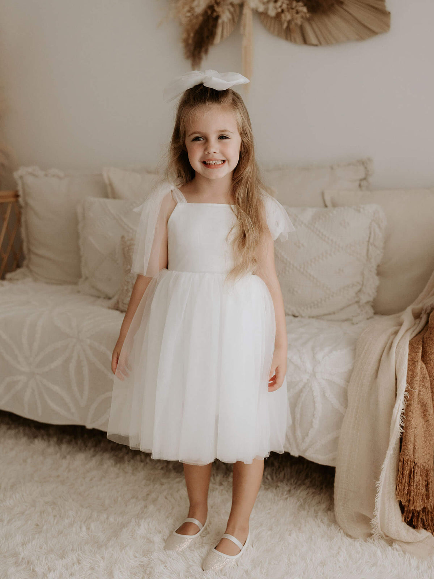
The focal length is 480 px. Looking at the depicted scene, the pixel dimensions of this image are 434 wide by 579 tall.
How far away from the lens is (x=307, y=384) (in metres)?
1.18

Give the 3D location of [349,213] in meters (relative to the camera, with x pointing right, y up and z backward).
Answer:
(0.41, 0.24, -1.49)

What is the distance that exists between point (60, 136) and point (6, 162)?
0.34m

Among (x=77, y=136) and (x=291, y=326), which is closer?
(x=291, y=326)

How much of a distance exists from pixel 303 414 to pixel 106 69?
1.69 m

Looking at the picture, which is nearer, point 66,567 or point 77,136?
point 66,567

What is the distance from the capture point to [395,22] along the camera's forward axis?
63.9 inches

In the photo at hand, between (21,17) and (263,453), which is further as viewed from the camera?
(21,17)

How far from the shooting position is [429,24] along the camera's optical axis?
1586 mm

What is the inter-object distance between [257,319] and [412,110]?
112 cm

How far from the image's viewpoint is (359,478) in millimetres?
1115

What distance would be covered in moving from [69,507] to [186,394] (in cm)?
53

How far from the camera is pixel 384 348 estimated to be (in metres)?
1.15

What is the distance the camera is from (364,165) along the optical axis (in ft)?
5.53

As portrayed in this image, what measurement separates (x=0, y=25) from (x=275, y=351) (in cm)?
212

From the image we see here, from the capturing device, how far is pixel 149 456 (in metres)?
1.46

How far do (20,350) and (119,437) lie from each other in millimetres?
525

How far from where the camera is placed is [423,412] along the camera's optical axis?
41.9 inches

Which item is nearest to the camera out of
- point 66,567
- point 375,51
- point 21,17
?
point 66,567

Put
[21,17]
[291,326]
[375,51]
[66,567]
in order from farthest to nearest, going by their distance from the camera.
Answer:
[21,17] > [375,51] > [291,326] > [66,567]

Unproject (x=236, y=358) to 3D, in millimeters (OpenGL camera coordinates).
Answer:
(39, -140, -962)

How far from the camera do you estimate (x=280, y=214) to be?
42.7 inches

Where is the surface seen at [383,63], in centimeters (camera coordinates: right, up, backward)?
(58, 79, -166)
